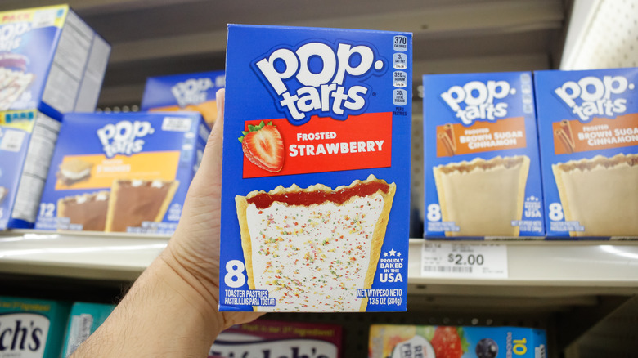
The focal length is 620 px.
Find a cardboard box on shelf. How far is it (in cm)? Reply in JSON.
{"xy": [122, 171], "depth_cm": 77.3}
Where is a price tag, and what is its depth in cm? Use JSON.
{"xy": [464, 261], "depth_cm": 63.5}
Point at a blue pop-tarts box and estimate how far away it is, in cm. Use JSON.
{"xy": [315, 169], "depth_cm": 48.2}
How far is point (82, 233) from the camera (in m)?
0.73
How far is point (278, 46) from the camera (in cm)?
48.0
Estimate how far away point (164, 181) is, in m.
0.76
